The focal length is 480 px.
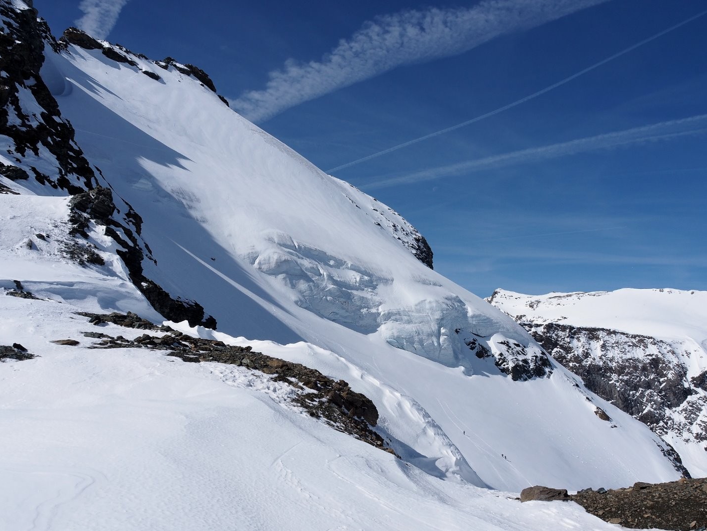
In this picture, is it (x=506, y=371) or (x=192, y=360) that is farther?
(x=506, y=371)

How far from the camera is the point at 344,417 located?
10.7 meters

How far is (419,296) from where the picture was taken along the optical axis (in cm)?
4832

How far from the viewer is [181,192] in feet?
143

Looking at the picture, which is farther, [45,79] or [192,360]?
[45,79]

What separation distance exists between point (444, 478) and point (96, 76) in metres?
65.7

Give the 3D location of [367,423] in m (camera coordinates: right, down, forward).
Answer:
(0.35, 3.88, 11.81)

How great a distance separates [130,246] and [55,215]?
4590 mm

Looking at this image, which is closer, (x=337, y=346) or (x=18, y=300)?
(x=18, y=300)

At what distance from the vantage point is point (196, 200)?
44.0 metres

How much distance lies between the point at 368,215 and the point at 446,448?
5633cm

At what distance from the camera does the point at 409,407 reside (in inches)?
572

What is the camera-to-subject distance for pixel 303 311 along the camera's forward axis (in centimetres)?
4165

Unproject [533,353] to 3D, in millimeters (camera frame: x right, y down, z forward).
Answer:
(21308, 10469, 56349)

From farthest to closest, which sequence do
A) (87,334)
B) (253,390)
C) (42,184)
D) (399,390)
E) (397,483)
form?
(42,184) → (399,390) → (87,334) → (253,390) → (397,483)

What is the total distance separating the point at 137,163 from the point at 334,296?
21.1 metres

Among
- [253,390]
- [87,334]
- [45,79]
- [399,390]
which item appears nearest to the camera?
[253,390]

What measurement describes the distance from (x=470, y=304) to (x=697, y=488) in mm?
47629

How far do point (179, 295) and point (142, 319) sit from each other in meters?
12.2

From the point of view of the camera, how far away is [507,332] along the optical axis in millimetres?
56204

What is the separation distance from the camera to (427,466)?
11.7 m

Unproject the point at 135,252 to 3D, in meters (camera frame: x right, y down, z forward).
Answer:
(-10.47, -0.61, 23.35)

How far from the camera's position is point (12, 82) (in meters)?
27.6
